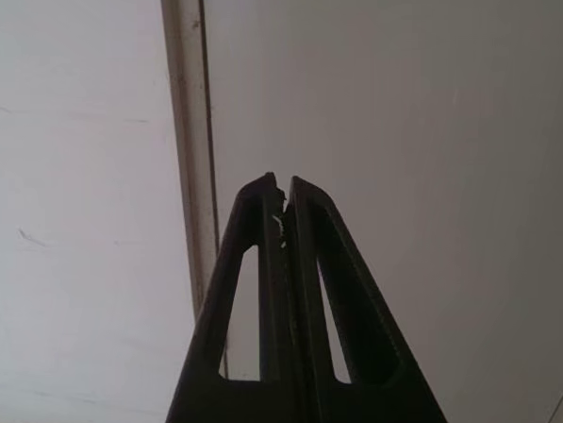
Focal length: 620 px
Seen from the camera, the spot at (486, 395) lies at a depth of 93.4 cm.
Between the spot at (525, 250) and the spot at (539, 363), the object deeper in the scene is the spot at (539, 363).
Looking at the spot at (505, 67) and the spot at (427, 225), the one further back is the spot at (427, 225).
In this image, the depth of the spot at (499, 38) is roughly 59.9 cm.
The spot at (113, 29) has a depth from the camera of 60.9 cm.
